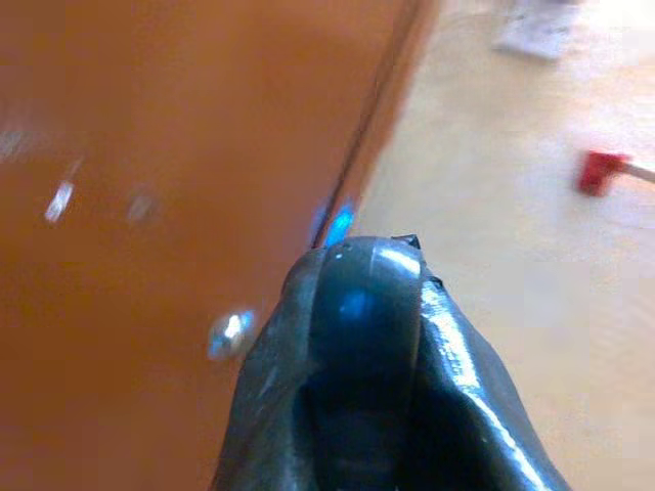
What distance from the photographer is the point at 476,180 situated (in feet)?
1.90

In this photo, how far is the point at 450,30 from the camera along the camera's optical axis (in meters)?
0.61

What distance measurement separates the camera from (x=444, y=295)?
7.2cm

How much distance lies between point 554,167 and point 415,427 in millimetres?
598

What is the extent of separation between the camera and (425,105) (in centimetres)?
61.1

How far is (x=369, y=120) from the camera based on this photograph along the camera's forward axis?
0.59 meters

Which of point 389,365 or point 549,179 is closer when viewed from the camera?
point 389,365

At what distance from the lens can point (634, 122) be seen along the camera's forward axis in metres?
0.56

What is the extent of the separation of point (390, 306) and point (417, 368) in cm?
1.1

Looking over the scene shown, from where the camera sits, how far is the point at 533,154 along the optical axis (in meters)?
0.57

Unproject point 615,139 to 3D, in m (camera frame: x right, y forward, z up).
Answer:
(0.389, 0.560, 0.137)

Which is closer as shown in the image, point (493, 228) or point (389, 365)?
point (389, 365)

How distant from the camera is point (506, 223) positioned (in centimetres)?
56.4

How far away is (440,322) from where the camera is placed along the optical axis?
0.07m

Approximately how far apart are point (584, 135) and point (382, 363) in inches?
24.90

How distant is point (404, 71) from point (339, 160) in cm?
14.9

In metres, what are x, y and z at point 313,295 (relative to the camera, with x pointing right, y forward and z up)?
(-0.002, 0.069, -0.009)

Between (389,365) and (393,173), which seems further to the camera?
(393,173)

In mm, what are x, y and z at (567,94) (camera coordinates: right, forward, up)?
(332, 574, 203)

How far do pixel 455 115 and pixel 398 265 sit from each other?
593 millimetres
